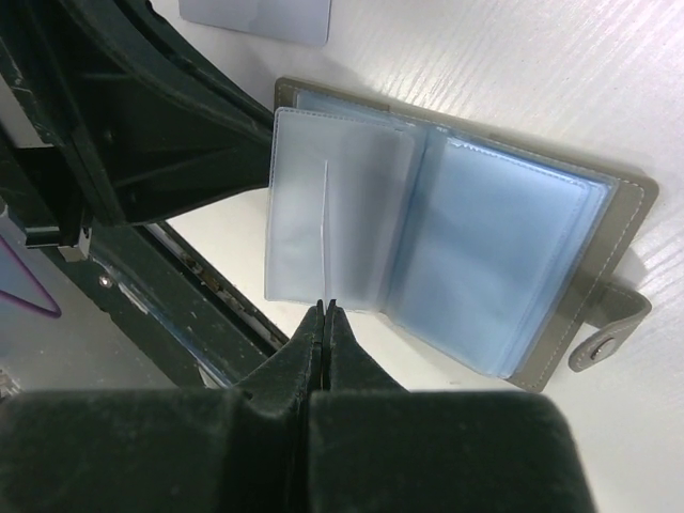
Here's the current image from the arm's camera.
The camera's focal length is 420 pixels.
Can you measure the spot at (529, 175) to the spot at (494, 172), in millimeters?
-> 12 mm
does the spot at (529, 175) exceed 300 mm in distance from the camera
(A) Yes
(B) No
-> (B)
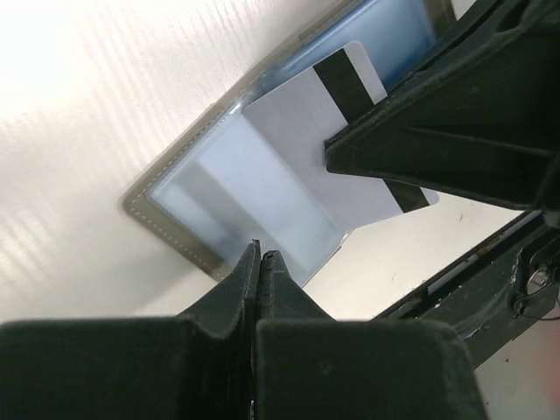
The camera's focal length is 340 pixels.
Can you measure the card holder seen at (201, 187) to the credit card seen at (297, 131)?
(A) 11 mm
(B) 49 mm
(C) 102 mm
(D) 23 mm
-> (B)
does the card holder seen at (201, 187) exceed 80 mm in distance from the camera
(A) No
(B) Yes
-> (B)
